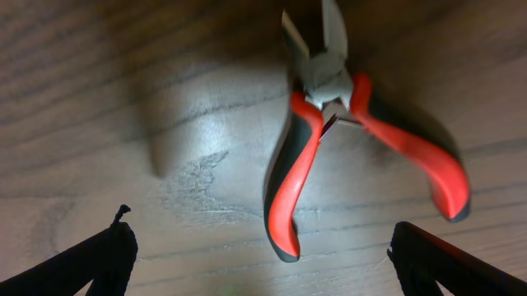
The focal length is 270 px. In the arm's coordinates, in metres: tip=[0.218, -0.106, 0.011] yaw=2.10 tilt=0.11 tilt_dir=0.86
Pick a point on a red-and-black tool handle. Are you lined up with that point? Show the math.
Red-and-black tool handle: at (290, 171)
Spot straight below the gripper: (259, 203)
Offset right in the image ~ 0.011 m
Offset up in the image ~ 0.023 m
Image right, in the arm's axes = (cos(yaw), sin(yaw)) = (cos(2.10), sin(2.10)) = (-0.505, 0.863)
Image up, in the arm's axes = (-sin(yaw), cos(yaw)) = (-0.863, -0.505)
Move = offset right * image right + offset up * image up = 0.011 * (-0.505, 0.863) + 0.023 * (-0.863, -0.505) = (-0.025, -0.002) m
Goal = tip + move = (0.218, -0.106) + (-0.025, -0.002) = (0.193, -0.108) m
Distance to move = sqrt((-0.025)**2 + (-0.002)**2) = 0.025 m
Lined up (within 0.02 m)? 0.025 >= 0.02, so no
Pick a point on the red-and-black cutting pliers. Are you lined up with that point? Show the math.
Red-and-black cutting pliers: at (321, 72)
Spot straight below the gripper: (259, 203)
Offset right in the image ~ 0.019 m
Offset up in the image ~ 0.057 m
Image right, in the arm's axes = (cos(yaw), sin(yaw)) = (cos(2.10), sin(2.10)) = (-0.505, 0.863)
Image up, in the arm's axes = (-sin(yaw), cos(yaw)) = (-0.863, -0.505)
Move = offset right * image right + offset up * image up = 0.019 * (-0.505, 0.863) + 0.057 * (-0.863, -0.505) = (-0.059, -0.012) m
Goal = tip + move = (0.218, -0.106) + (-0.059, -0.012) = (0.159, -0.118) m
Distance to move = sqrt((-0.059)**2 + (-0.012)**2) = 0.060 m
Lined up (within 0.02 m)? 0.060 >= 0.02, so no
